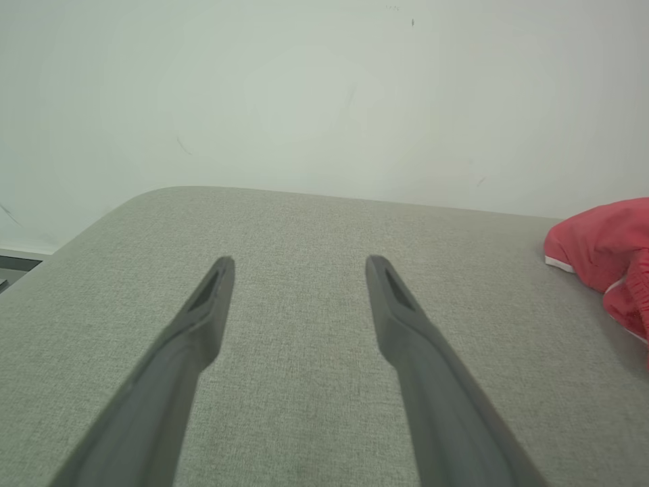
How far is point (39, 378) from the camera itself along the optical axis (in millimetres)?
197

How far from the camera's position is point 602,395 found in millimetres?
224

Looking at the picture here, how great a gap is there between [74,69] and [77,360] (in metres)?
0.608

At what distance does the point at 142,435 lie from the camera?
53mm

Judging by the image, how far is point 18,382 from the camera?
0.193 metres

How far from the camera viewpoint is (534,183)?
646mm

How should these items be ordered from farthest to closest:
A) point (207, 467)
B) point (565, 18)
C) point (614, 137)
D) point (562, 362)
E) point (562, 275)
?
point (614, 137) > point (565, 18) > point (562, 275) > point (562, 362) > point (207, 467)

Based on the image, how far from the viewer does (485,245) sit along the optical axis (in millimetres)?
377

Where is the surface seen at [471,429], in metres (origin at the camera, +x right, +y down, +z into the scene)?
(0.027, 0.034, 0.059)

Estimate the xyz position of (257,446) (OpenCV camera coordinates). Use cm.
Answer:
(-3.7, 11.6, 17.7)

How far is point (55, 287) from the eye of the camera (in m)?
0.275

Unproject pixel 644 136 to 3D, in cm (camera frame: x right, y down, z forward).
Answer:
(57.0, -19.1, 60.3)

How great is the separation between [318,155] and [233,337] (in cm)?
46.4

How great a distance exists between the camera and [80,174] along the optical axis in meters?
0.653

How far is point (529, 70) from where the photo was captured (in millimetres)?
562

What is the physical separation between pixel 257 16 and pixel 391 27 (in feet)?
0.716

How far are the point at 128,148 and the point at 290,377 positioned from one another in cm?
62.1

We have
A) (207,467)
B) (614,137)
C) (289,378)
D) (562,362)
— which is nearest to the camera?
(207,467)

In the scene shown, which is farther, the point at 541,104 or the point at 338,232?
the point at 541,104

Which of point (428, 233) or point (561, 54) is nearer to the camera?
point (428, 233)

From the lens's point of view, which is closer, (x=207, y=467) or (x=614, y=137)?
(x=207, y=467)

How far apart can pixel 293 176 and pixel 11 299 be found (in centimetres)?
48.1

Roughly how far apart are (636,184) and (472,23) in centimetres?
44.1
